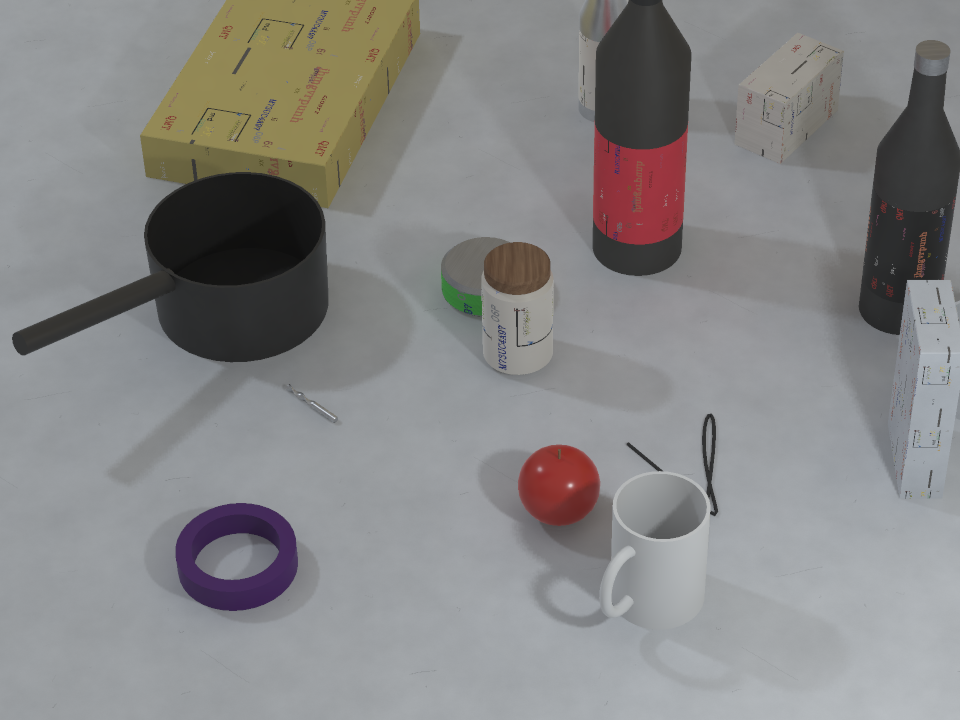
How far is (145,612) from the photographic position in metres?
2.048

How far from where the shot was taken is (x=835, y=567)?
207.2 cm

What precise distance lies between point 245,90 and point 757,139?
0.529m

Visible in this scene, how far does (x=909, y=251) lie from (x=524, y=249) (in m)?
0.353

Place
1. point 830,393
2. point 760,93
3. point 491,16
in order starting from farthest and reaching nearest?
1. point 491,16
2. point 760,93
3. point 830,393

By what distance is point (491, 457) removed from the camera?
2.177 m

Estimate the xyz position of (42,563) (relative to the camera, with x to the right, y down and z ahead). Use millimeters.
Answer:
(-378, 176, 2092)

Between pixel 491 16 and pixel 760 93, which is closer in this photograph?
pixel 760 93

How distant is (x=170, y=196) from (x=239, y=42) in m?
0.312

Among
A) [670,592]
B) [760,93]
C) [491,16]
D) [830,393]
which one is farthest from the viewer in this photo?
[491,16]

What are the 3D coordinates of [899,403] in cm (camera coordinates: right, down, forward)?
(36.8, 3.8, 212.7)

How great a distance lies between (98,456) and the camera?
218.7cm

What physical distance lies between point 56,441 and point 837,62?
2.925 feet

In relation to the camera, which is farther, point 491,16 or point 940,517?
point 491,16

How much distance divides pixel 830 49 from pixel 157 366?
77.1cm

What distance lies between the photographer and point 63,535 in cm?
211.6

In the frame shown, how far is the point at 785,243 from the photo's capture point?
7.835 ft

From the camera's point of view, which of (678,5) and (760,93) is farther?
(678,5)

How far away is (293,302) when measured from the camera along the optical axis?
225.1 cm

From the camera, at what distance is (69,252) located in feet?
7.866

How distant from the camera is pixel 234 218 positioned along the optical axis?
2366 millimetres

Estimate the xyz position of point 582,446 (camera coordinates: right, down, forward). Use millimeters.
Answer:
(92, 78, 2185)

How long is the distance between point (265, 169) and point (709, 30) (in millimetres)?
546
